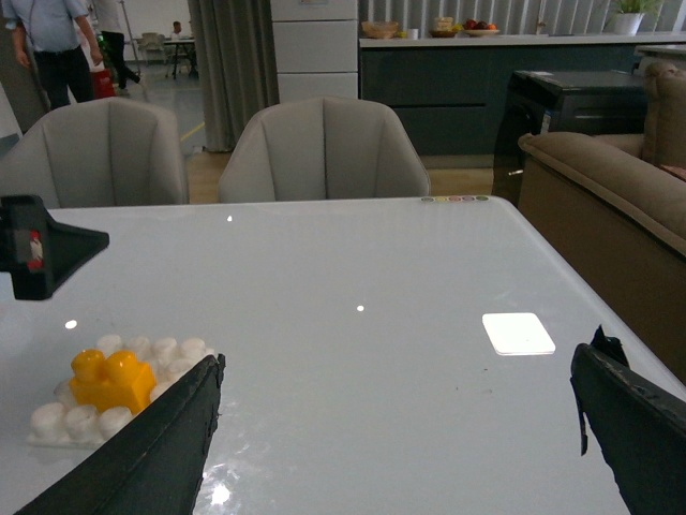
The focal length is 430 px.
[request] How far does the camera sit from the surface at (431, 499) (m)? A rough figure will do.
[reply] The camera is 0.34 metres from the surface at (431, 499).
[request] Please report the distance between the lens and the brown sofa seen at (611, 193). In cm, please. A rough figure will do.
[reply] Roughly 119 centimetres from the viewpoint.
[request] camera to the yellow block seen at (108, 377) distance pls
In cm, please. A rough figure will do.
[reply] Estimated at 38 centimetres.
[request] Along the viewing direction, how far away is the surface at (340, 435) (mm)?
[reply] Approximately 395 millimetres.
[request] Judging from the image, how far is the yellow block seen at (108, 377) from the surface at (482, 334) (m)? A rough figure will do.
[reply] Roughly 0.40 metres.
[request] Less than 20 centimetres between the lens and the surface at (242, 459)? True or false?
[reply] False
